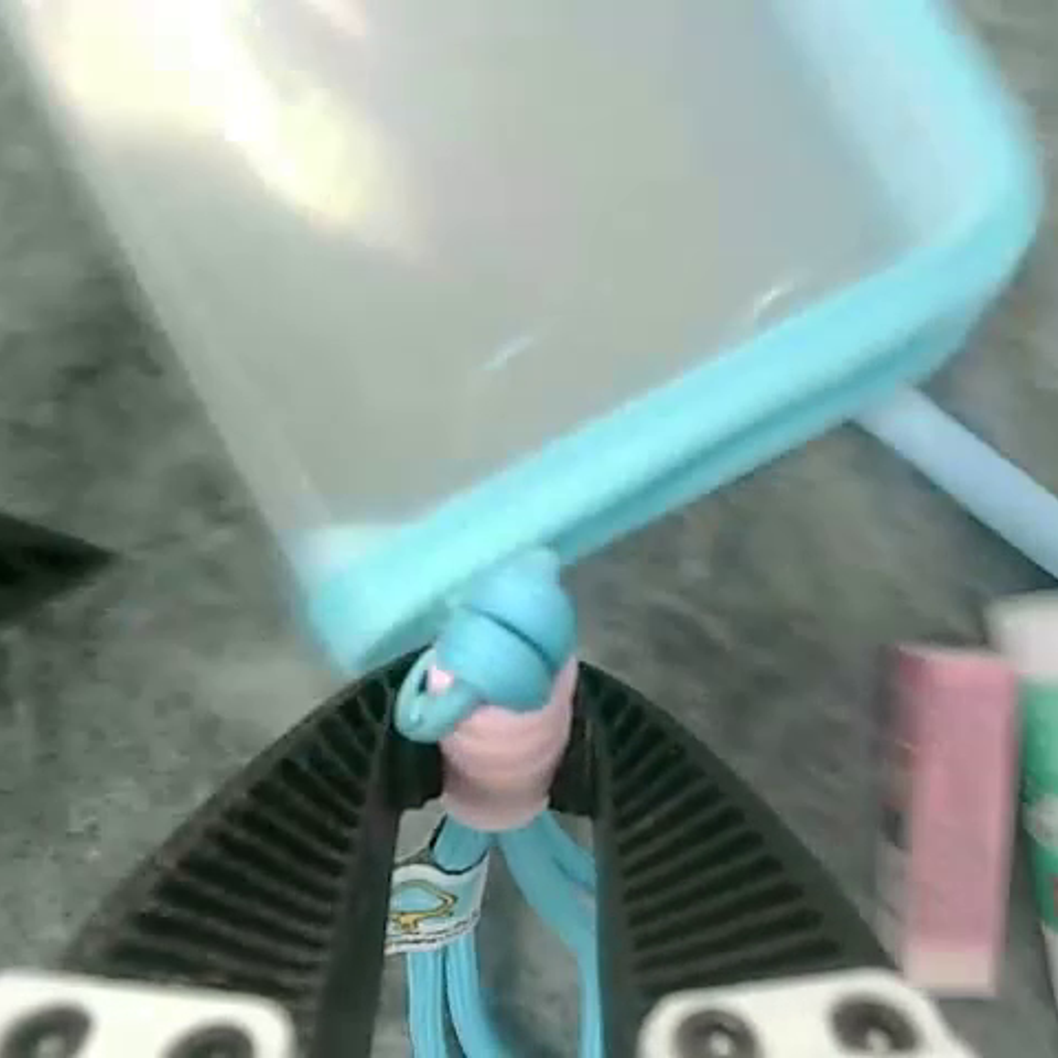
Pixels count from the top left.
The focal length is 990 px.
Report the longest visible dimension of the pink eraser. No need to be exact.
6 cm
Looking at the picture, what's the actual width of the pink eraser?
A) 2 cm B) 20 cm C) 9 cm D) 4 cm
A)
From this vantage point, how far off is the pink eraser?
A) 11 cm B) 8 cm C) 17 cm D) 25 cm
C)
